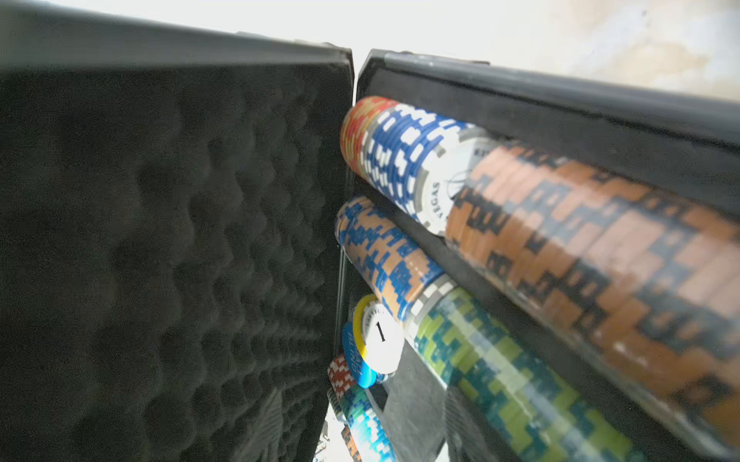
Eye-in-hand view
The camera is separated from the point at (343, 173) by 15.6 centimeters.
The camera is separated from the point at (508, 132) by 8.0 centimeters.
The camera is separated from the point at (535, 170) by 6.7 centimeters.
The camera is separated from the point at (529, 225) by 6.3 centimeters.
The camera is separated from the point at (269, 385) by 15.0 centimeters.
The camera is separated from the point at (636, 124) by 5.6 centimeters.
